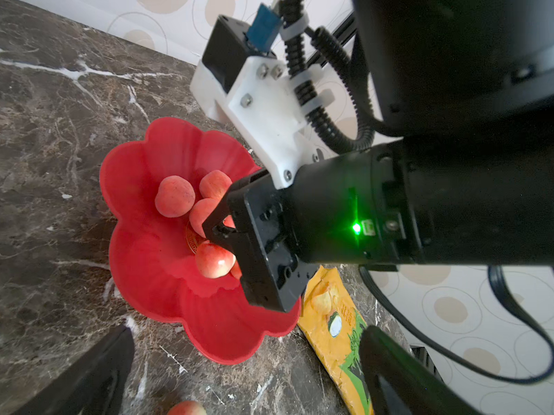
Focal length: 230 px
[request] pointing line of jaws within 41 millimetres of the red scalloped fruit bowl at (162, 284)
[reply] Nope
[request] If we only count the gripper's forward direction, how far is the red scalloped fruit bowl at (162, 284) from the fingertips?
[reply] Approximately 9.6 centimetres.
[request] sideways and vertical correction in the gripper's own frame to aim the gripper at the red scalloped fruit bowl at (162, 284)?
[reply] Left: 7.5 centimetres and down: 6.6 centimetres.
